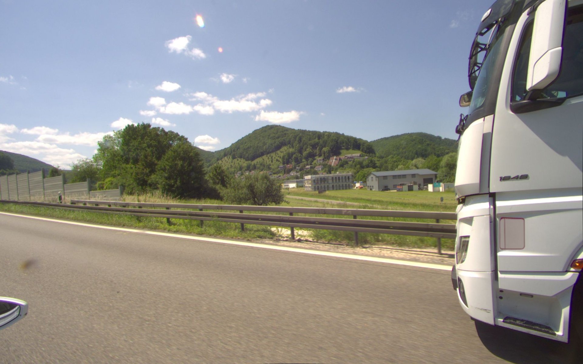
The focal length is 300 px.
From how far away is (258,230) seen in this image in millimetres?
9828

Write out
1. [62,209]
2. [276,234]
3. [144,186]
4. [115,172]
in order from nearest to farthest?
[276,234] → [62,209] → [144,186] → [115,172]

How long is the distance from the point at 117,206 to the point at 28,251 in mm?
7434

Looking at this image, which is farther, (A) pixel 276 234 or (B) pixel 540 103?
(A) pixel 276 234

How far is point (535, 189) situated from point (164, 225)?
36.5 feet

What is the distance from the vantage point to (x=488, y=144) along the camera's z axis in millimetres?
2774

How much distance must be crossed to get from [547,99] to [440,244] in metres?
4.89

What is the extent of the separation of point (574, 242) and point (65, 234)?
504 inches

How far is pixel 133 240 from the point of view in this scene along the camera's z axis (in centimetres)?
892

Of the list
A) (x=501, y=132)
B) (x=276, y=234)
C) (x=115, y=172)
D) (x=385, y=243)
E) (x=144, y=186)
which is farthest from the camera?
(x=115, y=172)

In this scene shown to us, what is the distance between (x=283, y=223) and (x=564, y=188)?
683cm

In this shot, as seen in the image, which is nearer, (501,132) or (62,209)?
(501,132)

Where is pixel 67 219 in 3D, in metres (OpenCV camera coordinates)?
(-11.30, 1.55, 15.01)

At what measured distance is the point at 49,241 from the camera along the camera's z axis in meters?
8.81

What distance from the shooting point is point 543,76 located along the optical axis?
8.10ft

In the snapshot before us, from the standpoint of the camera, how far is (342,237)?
8661 mm

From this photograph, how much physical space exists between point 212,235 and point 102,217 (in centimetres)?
748

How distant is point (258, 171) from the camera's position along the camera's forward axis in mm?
52636

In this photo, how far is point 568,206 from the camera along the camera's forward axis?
94.2 inches

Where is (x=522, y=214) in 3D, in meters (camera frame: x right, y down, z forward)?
(1.99, 0.23, 2.58)

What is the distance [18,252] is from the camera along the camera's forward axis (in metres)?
7.21

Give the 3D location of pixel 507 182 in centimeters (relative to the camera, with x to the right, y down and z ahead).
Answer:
(192, -5, 266)
